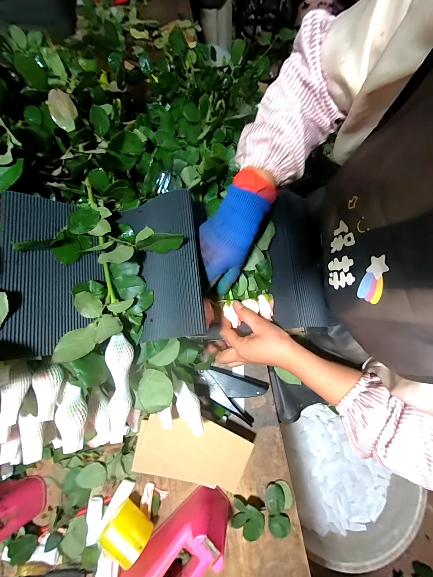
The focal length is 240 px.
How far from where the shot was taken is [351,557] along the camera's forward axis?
73.9cm

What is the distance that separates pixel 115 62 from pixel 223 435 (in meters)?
0.755

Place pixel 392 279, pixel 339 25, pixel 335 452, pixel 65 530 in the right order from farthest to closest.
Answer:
pixel 335 452
pixel 65 530
pixel 339 25
pixel 392 279

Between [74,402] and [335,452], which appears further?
[335,452]

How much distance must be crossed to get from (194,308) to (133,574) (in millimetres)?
401

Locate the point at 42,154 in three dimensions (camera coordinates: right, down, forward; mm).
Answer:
(-274, -211, 375)

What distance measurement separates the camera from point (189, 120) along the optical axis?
0.494 m

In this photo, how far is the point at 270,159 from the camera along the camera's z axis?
0.320 metres

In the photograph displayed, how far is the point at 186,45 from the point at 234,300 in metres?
0.656

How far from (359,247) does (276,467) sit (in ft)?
1.326

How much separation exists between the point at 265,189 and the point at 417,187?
0.167 m

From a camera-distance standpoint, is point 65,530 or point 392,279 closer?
point 392,279

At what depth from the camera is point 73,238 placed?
0.338 meters

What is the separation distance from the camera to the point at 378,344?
0.261 metres

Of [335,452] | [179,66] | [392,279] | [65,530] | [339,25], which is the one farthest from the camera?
[335,452]

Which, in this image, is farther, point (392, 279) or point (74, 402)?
point (74, 402)

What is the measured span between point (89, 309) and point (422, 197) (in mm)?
383

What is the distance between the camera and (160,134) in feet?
1.480

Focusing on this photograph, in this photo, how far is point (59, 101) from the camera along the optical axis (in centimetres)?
35.6

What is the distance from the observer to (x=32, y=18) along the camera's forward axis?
0.671 metres

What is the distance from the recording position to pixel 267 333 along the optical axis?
0.372 metres

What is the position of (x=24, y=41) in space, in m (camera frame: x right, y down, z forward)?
(-0.528, -0.682, 0.660)

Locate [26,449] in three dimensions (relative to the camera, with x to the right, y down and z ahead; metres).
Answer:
(-0.233, 0.198, 0.294)
